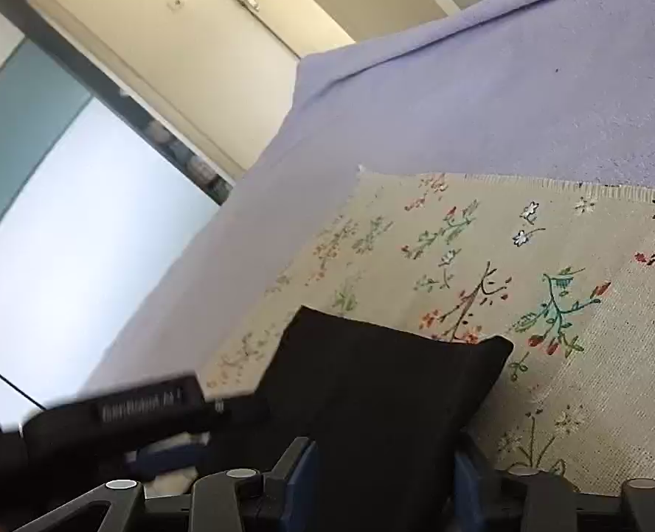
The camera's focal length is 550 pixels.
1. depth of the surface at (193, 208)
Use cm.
Depth: 152.5 centimetres.
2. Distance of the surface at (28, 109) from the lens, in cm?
The camera is 141.8 centimetres from the surface at (28, 109).
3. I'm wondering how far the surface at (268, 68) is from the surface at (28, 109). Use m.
About 1.728 metres, straight-line.
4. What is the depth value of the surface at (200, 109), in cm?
Approximately 290.7 centimetres.
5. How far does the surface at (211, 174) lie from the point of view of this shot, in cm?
152.6 centimetres.
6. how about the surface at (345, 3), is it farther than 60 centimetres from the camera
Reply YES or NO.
YES
